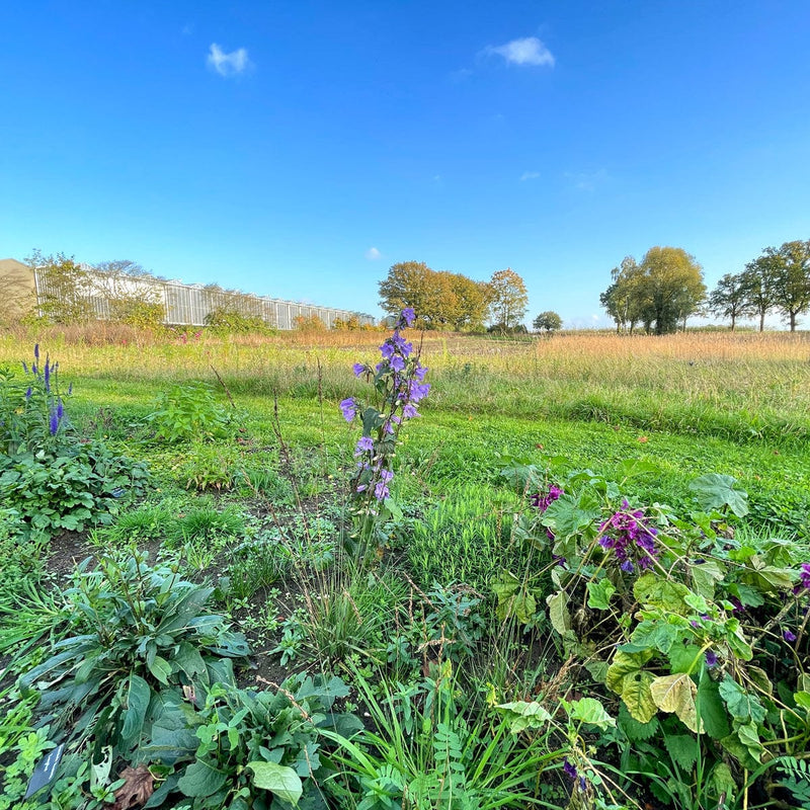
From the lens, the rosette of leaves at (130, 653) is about 103.5 cm away.
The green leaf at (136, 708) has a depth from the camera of 94.8 cm.
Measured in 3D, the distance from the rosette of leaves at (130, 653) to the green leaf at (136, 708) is 12.5 cm.
